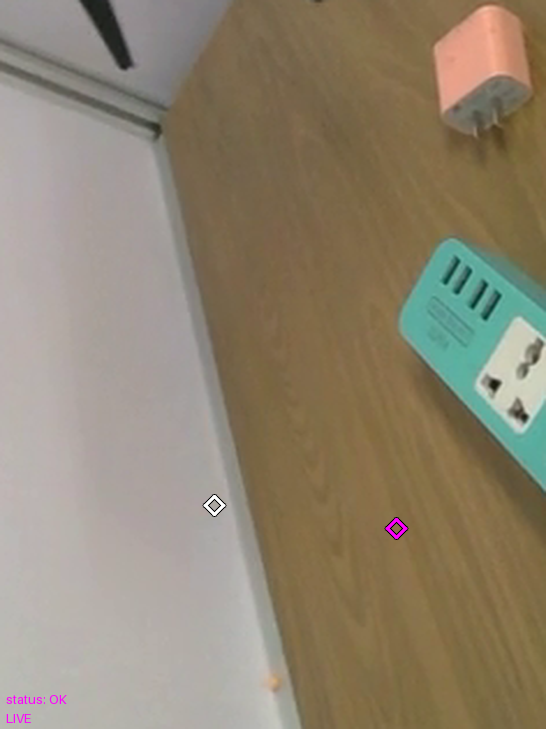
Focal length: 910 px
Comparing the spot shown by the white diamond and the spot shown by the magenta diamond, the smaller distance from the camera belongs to the spot shown by the magenta diamond.
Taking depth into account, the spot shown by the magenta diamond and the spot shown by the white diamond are 7 inches apart.
